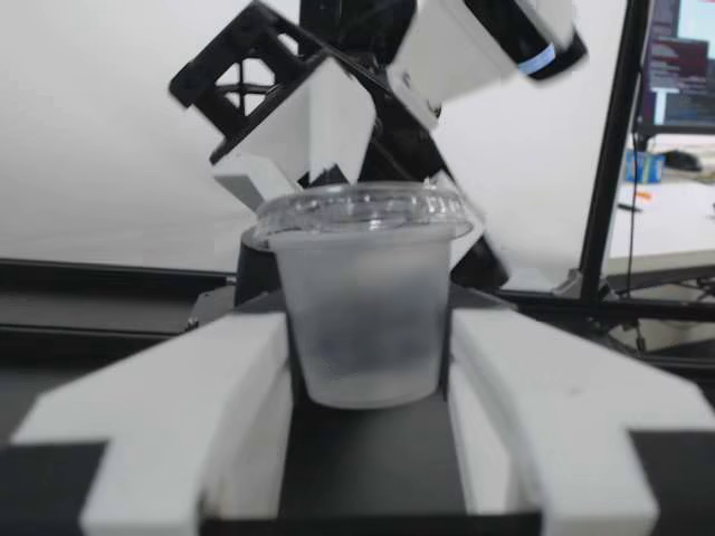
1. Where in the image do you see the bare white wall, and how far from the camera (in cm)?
102,134, 79.3 cm
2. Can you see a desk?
Yes.
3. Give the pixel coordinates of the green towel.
I can't answer that: there isn't a green towel in the photo.
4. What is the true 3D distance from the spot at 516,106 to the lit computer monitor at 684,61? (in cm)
87.0 cm.
